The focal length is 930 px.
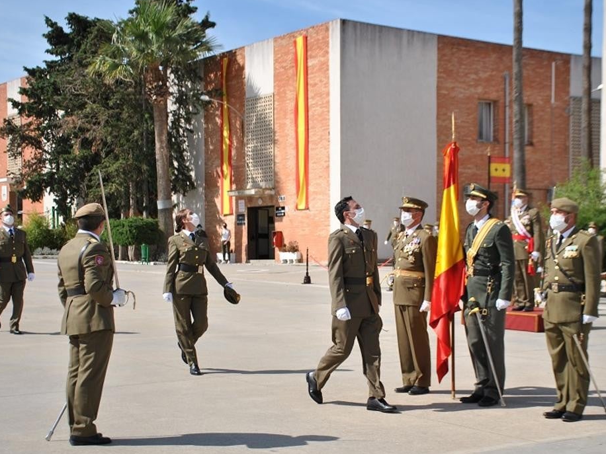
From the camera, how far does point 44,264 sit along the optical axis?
128 feet

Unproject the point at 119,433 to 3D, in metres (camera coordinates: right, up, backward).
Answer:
(-1.44, -1.62, -7.32)

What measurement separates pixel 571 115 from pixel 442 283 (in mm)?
34143

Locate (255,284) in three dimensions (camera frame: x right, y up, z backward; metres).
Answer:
(-1.30, -1.58, -25.55)

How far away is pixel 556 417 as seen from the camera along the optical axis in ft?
25.2

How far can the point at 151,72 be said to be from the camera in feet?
131

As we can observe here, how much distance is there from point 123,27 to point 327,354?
3359 centimetres

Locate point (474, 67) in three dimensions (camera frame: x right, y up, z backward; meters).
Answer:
(7.10, 6.63, -38.04)

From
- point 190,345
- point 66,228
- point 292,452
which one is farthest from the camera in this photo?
point 66,228

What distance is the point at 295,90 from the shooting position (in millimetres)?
36670

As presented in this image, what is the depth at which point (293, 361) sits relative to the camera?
36.3ft

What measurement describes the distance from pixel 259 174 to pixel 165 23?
7254 mm

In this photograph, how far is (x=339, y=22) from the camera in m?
34.5

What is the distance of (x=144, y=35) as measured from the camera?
38469 mm

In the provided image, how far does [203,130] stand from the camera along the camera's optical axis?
42.3 metres

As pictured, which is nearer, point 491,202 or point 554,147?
point 491,202

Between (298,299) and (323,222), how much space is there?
1484 cm

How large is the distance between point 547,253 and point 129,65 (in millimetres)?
33546

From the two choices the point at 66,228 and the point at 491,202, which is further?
the point at 66,228

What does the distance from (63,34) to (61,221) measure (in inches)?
453

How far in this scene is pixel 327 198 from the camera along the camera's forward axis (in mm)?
35211

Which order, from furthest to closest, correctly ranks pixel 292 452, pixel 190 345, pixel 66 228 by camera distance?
pixel 66 228 → pixel 190 345 → pixel 292 452
